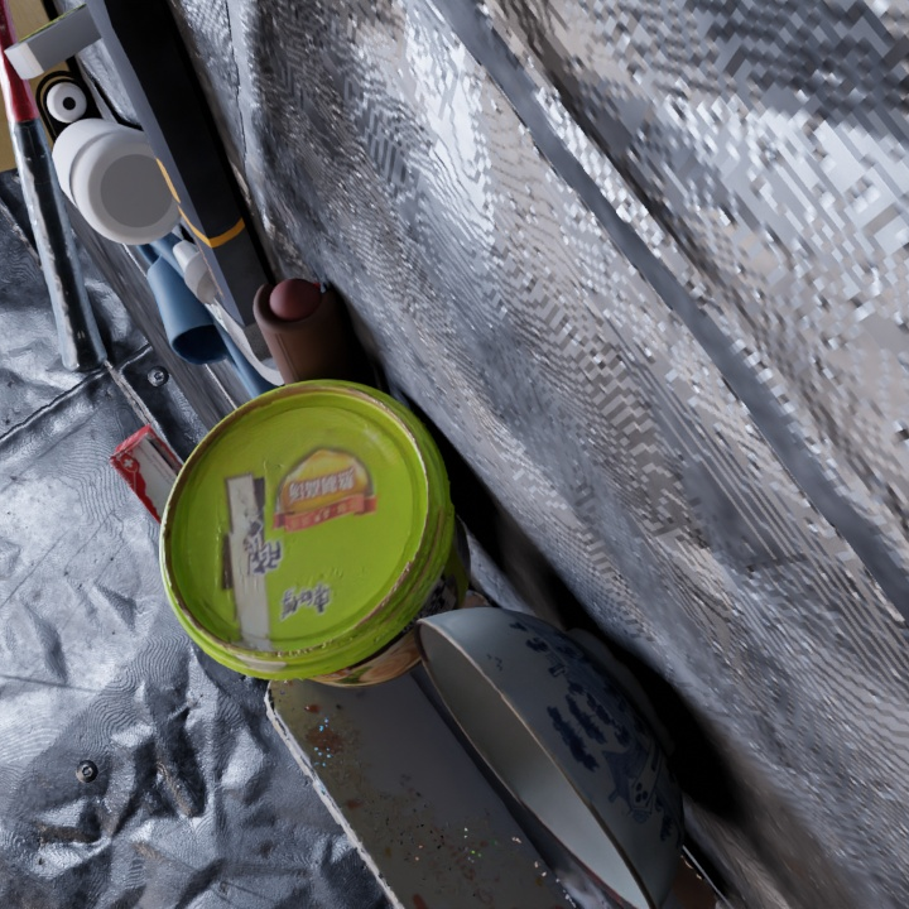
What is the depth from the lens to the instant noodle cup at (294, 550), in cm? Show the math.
Edge pixels: (160, 558), (466, 560)
True size across the view ~ 15.0 cm
Apparent size = sqrt((466 - 160)**2 + (560 - 558)**2) = 306 px
Focal length ~ 1160 px
Distance from the camera = focal length * true size / apparent size = 1160 * 15.0 / 306 = 56.9 cm
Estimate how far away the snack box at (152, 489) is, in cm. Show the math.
Edge pixels: (125, 438), (234, 681)
True size across the view ~ 21.2 cm
Apparent size = sqrt((234 - 125)**2 + (681 - 438)**2) = 266 px
Distance from the camera = focal length * true size / apparent size = 1160 * 21.2 / 266 = 92.5 cm
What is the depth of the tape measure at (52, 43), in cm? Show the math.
Edge pixels: (14, 68), (93, 20)
True size across the view ~ 4.7 cm
Apparent size = sqrt((93 - 14)**2 + (68 - 20)**2) = 92 px
Distance from the camera = focal length * true size / apparent size = 1160 * 4.7 / 92 = 59.3 cm
